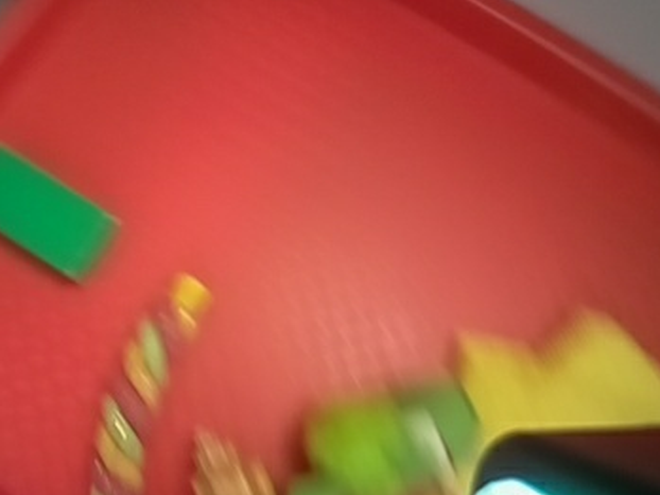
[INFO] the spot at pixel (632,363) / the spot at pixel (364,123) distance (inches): 5.8
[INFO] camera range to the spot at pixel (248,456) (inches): 9.1
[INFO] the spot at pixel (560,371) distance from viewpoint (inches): 10.0
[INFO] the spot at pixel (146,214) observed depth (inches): 9.8
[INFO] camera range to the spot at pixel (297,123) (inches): 10.6
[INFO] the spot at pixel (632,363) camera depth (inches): 10.3
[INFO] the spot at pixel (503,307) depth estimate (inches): 10.4
